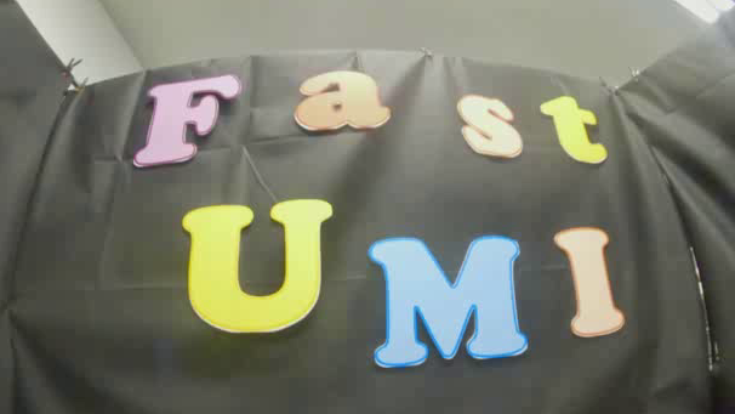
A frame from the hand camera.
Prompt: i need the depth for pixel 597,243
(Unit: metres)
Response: about 0.959 metres

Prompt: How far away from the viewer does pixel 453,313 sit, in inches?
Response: about 33.0 inches

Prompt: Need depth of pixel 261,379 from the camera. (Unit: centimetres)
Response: about 72.3 centimetres

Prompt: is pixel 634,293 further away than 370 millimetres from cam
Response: yes

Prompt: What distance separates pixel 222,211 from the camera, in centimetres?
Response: about 89.1 centimetres

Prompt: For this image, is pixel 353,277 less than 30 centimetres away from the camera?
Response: no

